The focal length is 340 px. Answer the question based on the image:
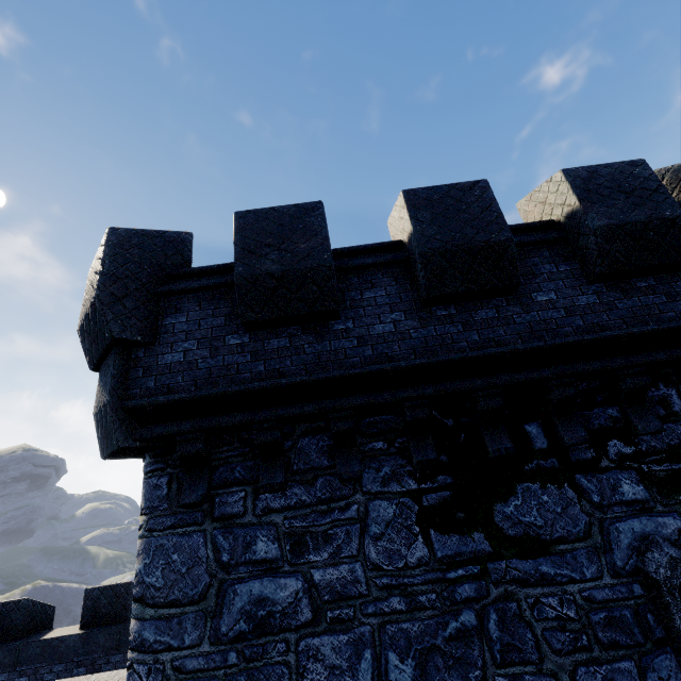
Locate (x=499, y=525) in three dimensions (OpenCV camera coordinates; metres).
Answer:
(1.98, 2.29, 4.23)

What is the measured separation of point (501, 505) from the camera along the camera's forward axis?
4.31 metres

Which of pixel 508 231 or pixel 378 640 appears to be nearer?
pixel 378 640

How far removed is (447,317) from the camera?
486 centimetres

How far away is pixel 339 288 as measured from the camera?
16.8 feet

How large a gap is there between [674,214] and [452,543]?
5.47 meters

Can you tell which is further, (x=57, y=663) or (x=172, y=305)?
(x=57, y=663)

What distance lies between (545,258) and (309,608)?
5743 millimetres

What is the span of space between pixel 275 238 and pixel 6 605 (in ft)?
44.2

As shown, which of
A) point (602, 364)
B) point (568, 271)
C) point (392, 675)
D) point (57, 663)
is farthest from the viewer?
point (57, 663)

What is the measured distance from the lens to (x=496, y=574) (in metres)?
4.03

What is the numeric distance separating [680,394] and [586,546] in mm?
2608

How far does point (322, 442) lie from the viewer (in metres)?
4.70

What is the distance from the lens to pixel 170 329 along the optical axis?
493cm

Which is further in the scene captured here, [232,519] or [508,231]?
[508,231]

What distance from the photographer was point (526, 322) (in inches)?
189

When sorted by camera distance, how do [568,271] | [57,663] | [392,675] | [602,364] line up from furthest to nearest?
1. [57,663]
2. [568,271]
3. [602,364]
4. [392,675]

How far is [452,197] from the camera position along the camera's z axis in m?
5.08

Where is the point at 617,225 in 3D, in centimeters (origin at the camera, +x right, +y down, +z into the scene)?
(391, -163, 480)

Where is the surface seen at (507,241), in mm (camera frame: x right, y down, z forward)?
(2325, -1389, 4754)

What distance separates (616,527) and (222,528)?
4.88 meters

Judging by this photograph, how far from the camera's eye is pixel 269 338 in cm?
481

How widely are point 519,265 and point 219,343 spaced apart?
15.1 ft
